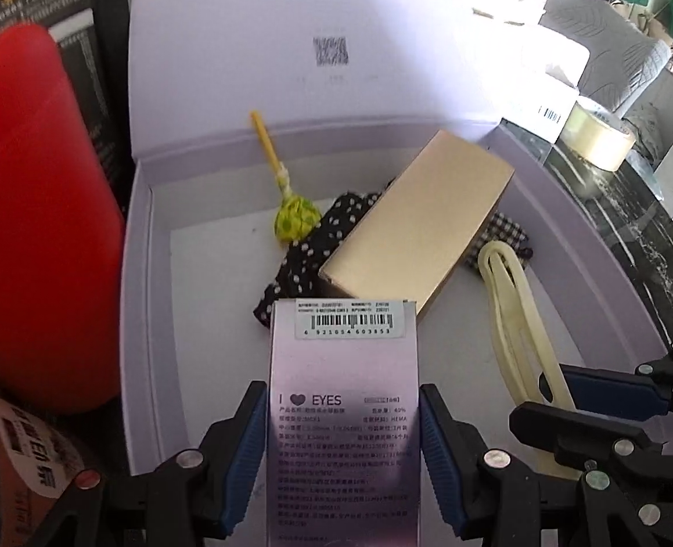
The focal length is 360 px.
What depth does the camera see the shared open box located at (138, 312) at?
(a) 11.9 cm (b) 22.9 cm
a
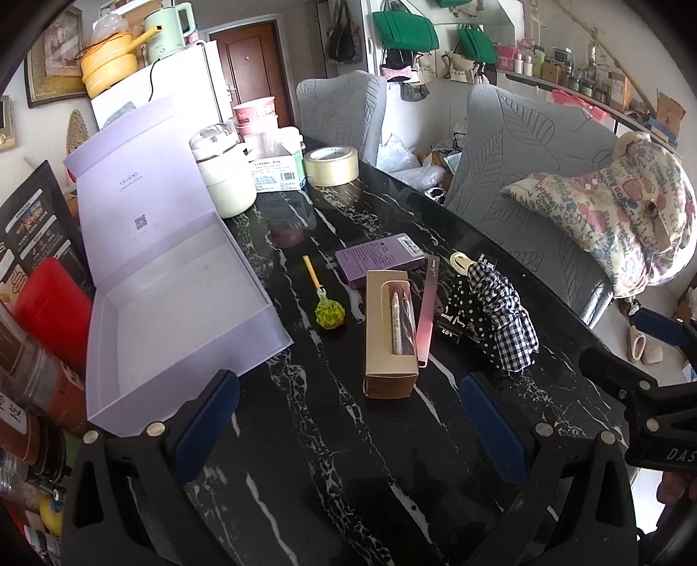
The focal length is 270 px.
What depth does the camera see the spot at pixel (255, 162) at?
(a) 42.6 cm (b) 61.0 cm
a
